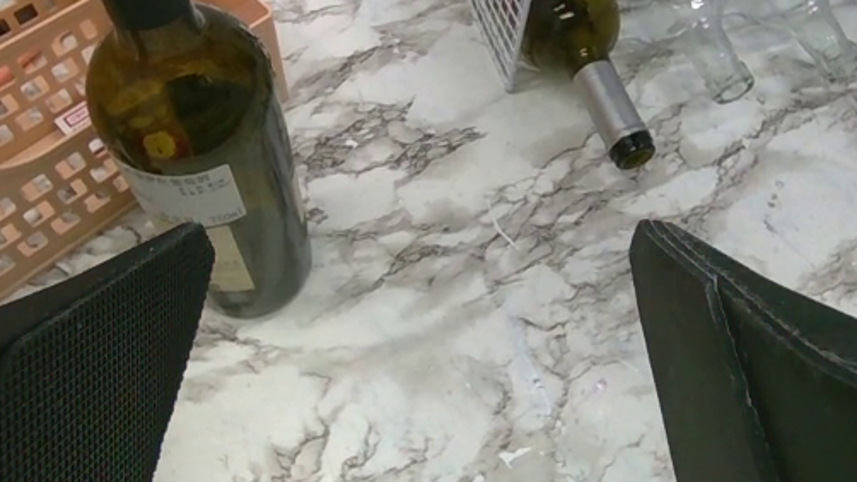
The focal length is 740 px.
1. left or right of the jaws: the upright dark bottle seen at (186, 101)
left
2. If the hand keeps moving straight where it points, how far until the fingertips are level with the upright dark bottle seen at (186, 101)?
4.2 inches
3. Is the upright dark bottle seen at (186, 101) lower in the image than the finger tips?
no
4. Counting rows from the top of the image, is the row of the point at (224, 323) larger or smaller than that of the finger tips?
larger
